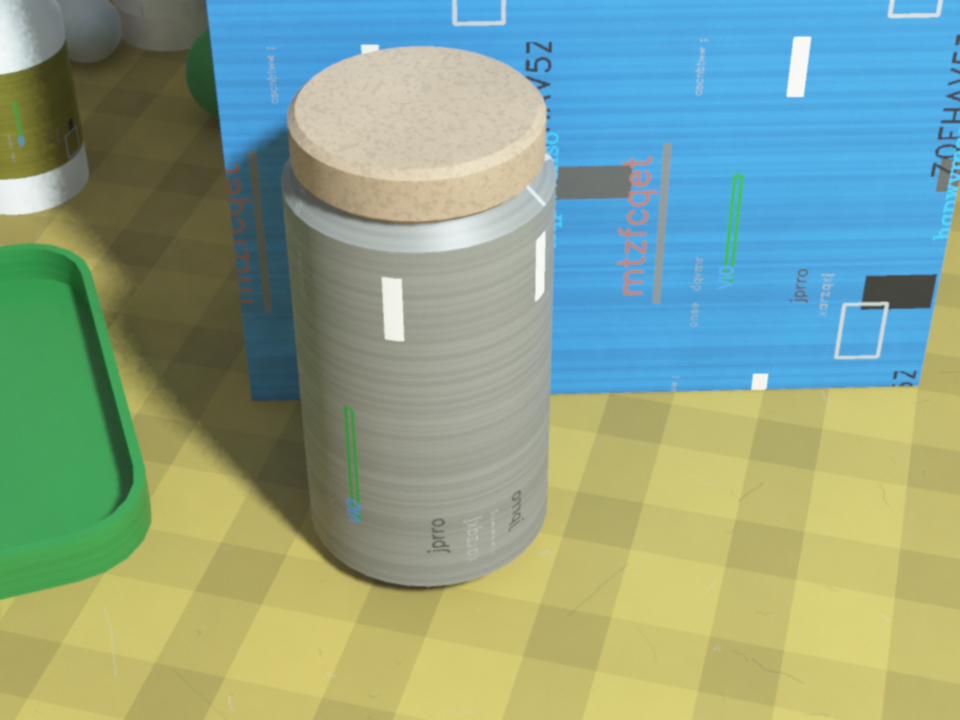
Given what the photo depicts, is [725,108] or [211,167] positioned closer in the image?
[725,108]

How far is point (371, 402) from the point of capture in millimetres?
435

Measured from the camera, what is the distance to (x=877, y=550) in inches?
19.34

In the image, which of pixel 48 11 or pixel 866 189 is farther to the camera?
pixel 48 11

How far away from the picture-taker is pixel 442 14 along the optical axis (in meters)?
0.46

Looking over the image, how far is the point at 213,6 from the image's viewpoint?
45.9 cm

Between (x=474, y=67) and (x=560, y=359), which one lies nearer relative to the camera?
(x=474, y=67)

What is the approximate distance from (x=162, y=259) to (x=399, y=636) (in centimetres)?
20.0

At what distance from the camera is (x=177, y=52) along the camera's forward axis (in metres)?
0.73

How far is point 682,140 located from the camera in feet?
1.60

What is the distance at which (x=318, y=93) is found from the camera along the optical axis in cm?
42.2

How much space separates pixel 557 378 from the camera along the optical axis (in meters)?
0.54

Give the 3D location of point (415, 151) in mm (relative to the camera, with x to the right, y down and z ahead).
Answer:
(-15, -49, 401)

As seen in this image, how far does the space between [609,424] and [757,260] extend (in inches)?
2.71

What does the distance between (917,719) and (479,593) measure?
0.12 m

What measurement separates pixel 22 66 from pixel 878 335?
1.000 ft

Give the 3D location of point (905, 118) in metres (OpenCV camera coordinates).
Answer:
(0.121, -0.068, 0.487)
